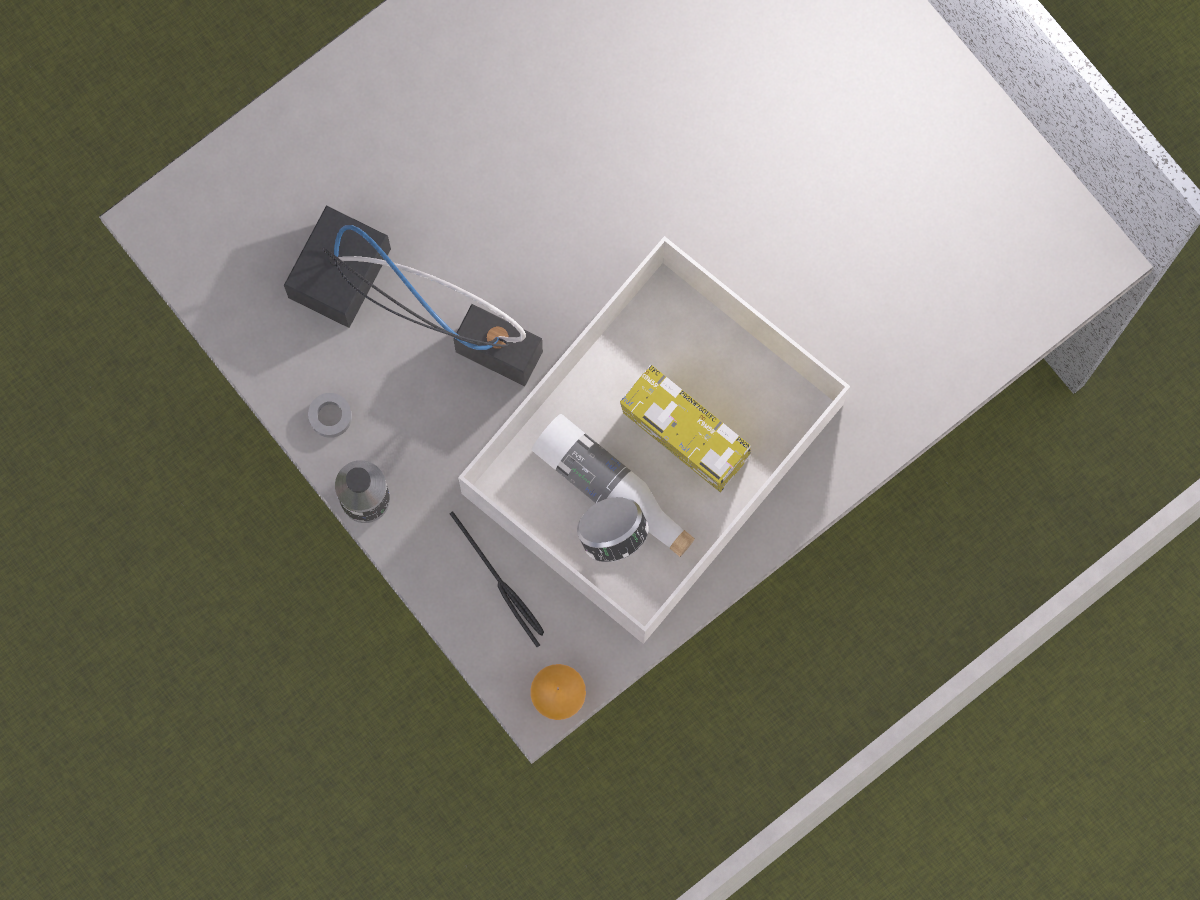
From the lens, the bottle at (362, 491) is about 4.2m away.
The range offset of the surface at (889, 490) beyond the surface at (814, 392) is 0.8m.
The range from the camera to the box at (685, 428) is 4.3m.
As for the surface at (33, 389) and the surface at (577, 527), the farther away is the surface at (33, 389).
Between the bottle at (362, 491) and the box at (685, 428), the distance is 0.4m.
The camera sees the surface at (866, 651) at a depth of 5.1m.
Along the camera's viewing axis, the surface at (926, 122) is 4.5m out.
